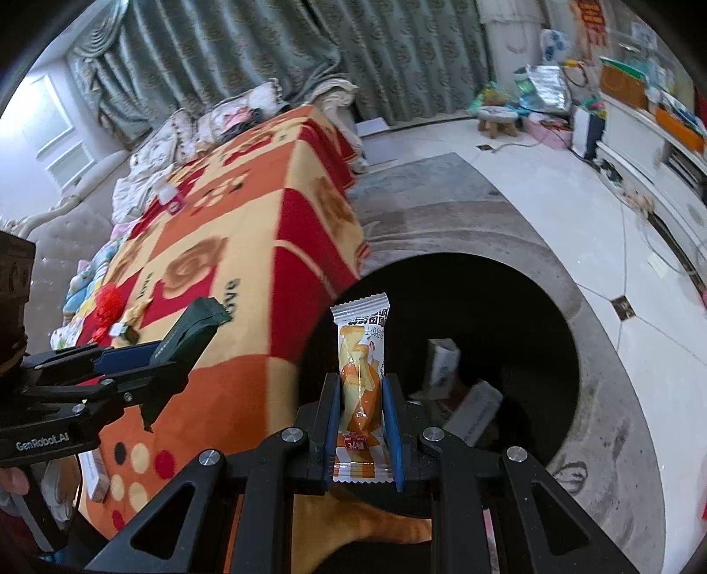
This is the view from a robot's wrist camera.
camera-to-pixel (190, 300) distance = 28 cm
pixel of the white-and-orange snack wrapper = (360, 375)
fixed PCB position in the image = No fixed PCB visible
